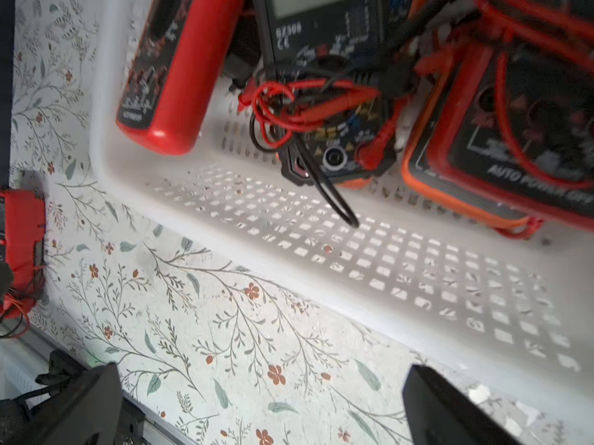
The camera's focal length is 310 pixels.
Depth of pixel (x=359, y=244) from the viewer? (in inches) A rough figure will do. Just the number.
8
depth from camera for pixel (x=142, y=361)
(in inches) A rough figure will do. Just the number.
14
depth from camera for pixel (x=363, y=368)
(in inches) A rough figure will do. Just the number.
10
I need to know if pixel (x=307, y=280) is closer than 3 in to the camera. Answer yes or no.
no
Work out how far pixel (x=456, y=348) is from the camera's viewpoint. (in inches) A rough figure will do. Just the number.
5
From this vantage point, how far off is pixel (x=528, y=421)? (in inches) A rough figure will do. Just the number.
9
